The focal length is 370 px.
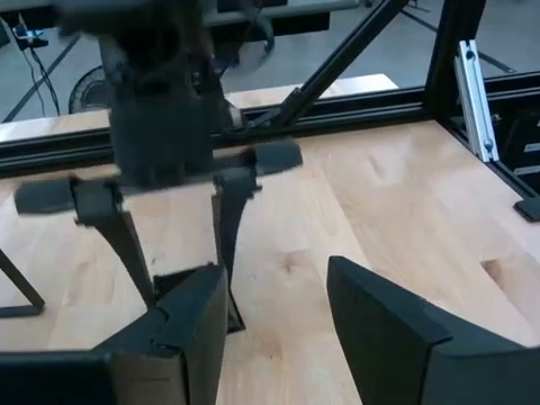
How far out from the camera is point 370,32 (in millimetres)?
442

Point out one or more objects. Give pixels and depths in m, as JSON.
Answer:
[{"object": "plate", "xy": [235, 320], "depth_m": 0.291}]

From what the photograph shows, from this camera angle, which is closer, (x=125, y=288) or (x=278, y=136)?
(x=125, y=288)

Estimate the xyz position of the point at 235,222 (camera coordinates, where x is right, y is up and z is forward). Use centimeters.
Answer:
(-2.3, -1.3, 24.2)

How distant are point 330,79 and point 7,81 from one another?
141.34 inches

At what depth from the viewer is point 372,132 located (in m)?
0.510

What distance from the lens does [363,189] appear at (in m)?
0.416

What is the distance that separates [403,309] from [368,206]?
33.1 cm

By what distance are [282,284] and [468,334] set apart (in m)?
0.263

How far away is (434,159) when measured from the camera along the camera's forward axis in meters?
0.456

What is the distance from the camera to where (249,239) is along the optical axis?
363 mm

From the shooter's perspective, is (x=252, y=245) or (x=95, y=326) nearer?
(x=95, y=326)

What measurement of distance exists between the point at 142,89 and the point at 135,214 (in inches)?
9.78

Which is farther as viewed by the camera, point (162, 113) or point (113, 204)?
point (113, 204)

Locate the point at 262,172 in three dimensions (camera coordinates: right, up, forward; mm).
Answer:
(-5, 19, 236)

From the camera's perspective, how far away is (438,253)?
341mm

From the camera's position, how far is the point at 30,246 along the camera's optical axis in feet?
1.197

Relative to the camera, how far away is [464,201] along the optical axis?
1.295ft
